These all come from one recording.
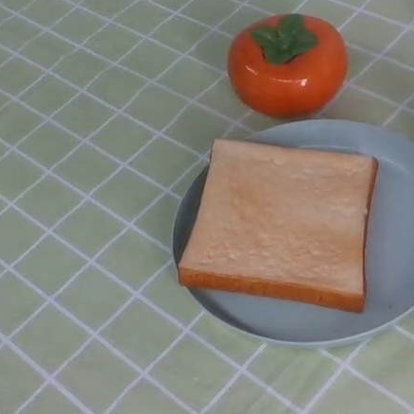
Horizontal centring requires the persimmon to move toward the left.
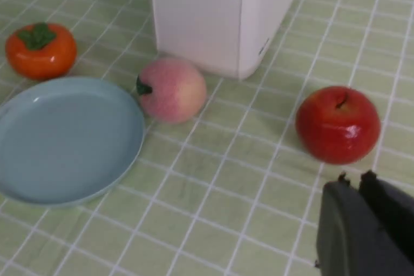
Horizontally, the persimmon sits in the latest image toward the left.
